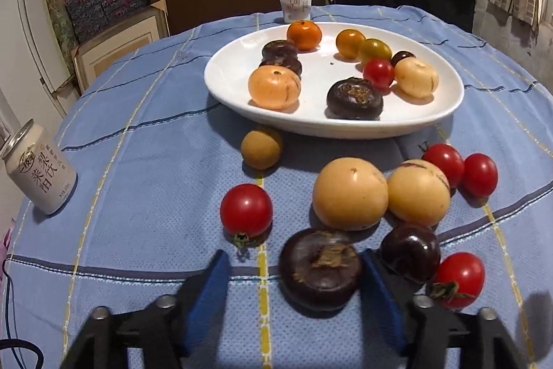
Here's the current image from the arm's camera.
### Which is horizontally closer to the image's left edge, the lone red tomato located at (246, 209) or the dark purple fruit located at (411, 253)?
Options: the dark purple fruit | the lone red tomato
the lone red tomato

### A robot reported the small tan fruit located at (261, 149) as the more distant object compared with the dark purple fruit located at (411, 253). Was that report accurate?
Options: no | yes
yes

